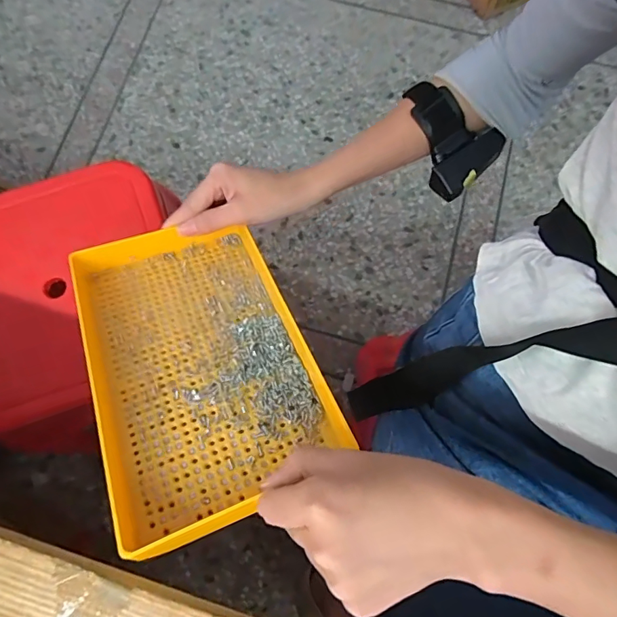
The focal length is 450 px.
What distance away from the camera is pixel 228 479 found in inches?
11.72

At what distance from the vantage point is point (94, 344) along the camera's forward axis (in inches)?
14.06

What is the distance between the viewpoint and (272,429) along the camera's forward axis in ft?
1.04

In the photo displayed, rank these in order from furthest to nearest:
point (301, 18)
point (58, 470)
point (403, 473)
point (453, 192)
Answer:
point (301, 18)
point (58, 470)
point (453, 192)
point (403, 473)

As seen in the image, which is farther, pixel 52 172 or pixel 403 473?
pixel 52 172

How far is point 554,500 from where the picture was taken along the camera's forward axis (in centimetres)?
33.3

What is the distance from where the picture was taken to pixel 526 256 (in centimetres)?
34.6

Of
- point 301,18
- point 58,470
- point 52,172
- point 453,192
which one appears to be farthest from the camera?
point 301,18

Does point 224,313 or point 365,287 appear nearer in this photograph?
point 224,313

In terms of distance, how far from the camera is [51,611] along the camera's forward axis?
243 mm

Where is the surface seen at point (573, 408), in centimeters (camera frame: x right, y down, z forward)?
(17.3, 6.5, 29.6)

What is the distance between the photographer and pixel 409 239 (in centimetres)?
109.8

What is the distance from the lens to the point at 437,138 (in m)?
0.40

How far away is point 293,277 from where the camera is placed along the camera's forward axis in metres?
1.06

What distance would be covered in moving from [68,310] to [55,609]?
38.7 centimetres

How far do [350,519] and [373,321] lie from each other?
854 millimetres

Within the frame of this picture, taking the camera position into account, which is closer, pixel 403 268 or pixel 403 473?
pixel 403 473

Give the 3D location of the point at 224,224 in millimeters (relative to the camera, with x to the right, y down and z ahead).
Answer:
(-73, -73, 396)

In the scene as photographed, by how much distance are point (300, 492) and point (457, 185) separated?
12.05 inches

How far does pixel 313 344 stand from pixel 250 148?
536mm

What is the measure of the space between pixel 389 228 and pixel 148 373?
0.86 m

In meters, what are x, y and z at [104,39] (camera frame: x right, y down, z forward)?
(-0.568, -0.750, 1.267)

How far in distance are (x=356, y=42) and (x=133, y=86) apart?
2.024ft
